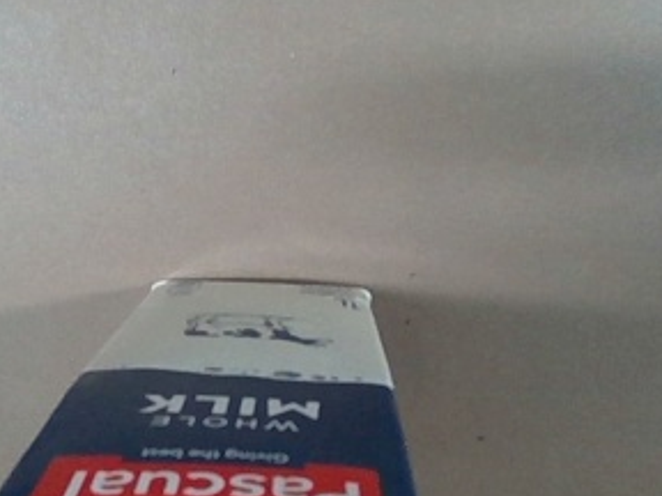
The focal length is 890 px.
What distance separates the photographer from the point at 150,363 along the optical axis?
0.202 meters

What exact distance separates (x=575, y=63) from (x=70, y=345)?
0.193 metres

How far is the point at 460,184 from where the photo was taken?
30.4 centimetres

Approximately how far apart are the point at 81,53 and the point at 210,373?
0.460ft

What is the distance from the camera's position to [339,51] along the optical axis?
295mm

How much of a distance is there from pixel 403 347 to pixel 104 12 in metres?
0.148

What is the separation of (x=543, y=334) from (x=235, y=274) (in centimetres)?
10.8

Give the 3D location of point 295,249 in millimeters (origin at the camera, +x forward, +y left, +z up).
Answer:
(305, 13, -1)

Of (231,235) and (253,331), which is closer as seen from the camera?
(253,331)

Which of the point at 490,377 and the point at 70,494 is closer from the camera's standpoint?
the point at 70,494

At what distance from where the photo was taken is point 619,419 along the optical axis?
1.046ft

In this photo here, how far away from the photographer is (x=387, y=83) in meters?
0.298

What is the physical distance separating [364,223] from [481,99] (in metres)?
0.054

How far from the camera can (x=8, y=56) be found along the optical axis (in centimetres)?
29.2

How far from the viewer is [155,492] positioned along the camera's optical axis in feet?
0.447

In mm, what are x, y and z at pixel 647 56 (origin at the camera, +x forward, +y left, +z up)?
(299, -99, 59)

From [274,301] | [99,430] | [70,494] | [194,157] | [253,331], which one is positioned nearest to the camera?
[70,494]

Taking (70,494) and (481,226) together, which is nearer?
(70,494)

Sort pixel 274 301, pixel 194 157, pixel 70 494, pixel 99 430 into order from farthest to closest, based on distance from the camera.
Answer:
pixel 194 157 > pixel 274 301 > pixel 99 430 > pixel 70 494

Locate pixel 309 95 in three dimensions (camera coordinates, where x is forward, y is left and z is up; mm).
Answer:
(297, 8, 48)

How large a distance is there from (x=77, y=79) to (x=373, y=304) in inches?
4.86

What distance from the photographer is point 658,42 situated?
298mm

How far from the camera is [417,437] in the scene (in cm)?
31.8
